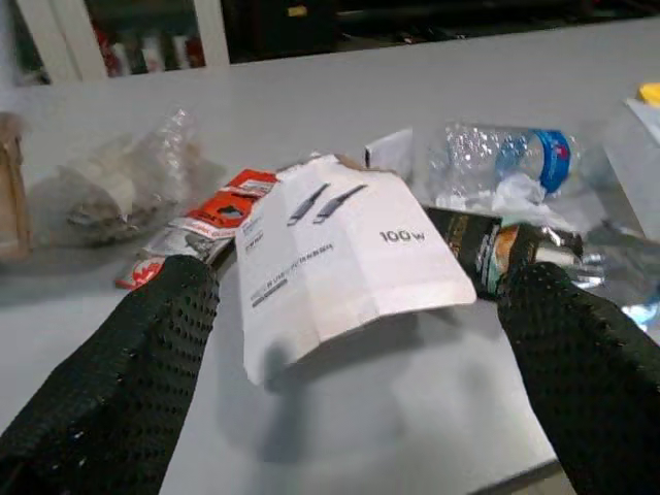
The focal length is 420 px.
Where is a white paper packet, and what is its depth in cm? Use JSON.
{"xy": [344, 252], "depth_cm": 18.2}
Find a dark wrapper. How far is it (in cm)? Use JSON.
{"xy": [495, 248], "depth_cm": 20.8}
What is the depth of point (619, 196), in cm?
28.9
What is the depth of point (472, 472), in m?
0.151
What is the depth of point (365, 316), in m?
0.155
